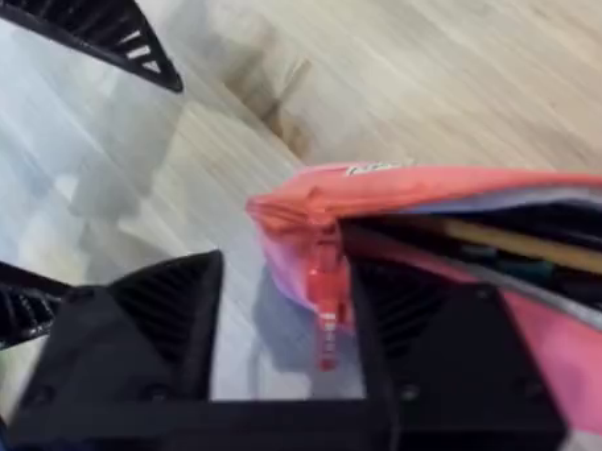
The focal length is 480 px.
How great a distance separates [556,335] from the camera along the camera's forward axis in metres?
0.222

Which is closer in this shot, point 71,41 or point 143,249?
point 71,41

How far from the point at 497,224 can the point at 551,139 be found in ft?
0.206

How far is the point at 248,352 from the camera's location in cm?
29.5

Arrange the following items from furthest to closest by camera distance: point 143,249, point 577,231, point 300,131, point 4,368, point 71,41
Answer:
point 4,368 → point 143,249 → point 300,131 → point 577,231 → point 71,41

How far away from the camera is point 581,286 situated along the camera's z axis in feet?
0.716

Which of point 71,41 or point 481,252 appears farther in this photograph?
point 481,252

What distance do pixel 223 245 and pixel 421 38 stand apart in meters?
0.168

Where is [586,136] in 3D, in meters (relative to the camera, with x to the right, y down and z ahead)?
(0.144, -0.045, 0.250)

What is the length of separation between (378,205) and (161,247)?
16.6 cm

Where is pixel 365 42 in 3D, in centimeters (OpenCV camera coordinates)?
(3.7, -10.6, 28.1)

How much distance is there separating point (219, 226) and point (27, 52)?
20.4 centimetres

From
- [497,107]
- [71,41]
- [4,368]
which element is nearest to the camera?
[71,41]

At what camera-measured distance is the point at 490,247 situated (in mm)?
231

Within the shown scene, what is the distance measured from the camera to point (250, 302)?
0.971ft

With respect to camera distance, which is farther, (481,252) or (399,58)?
(399,58)

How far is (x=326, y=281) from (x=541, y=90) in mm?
156

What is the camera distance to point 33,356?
338 mm

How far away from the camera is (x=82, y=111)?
1.090ft

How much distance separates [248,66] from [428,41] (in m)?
0.107

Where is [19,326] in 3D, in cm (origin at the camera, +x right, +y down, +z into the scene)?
(-11.2, 4.0, 18.7)

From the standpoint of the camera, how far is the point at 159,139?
316mm

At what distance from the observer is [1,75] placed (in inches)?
13.88
